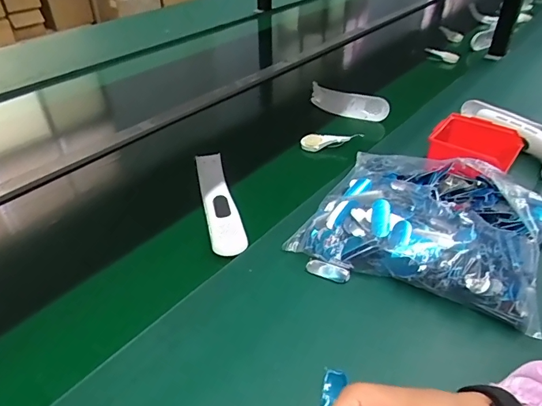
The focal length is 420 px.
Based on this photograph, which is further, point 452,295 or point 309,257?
point 309,257

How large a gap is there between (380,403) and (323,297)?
24.6cm

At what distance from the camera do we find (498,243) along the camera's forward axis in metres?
0.522

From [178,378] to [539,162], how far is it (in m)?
0.698

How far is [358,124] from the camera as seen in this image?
3.139 feet

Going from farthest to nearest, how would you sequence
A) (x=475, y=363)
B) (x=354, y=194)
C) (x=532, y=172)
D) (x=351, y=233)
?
(x=532, y=172) → (x=354, y=194) → (x=351, y=233) → (x=475, y=363)

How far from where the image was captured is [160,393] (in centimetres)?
43.8

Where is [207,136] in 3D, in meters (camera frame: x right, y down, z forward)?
(-0.279, -0.292, 1.852)

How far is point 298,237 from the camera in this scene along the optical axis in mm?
589

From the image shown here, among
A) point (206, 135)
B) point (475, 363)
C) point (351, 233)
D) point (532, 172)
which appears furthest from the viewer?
point (206, 135)

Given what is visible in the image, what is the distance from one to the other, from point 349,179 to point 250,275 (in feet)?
0.776

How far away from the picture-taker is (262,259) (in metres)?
0.581

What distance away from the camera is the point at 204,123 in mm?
1796

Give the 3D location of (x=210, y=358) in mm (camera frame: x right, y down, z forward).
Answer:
(-68, 176, 478)

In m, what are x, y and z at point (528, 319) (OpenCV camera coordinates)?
(0.294, 0.133, 0.482)

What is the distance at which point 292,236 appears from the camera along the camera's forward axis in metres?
0.594

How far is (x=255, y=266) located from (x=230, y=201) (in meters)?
0.140

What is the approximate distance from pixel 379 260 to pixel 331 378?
0.167 meters

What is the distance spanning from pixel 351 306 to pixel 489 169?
0.271 meters

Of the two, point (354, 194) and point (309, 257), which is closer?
point (309, 257)

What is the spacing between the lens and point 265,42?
5.177 feet

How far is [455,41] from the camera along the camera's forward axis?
1.321 m

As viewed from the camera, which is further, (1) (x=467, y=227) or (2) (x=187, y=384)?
(1) (x=467, y=227)
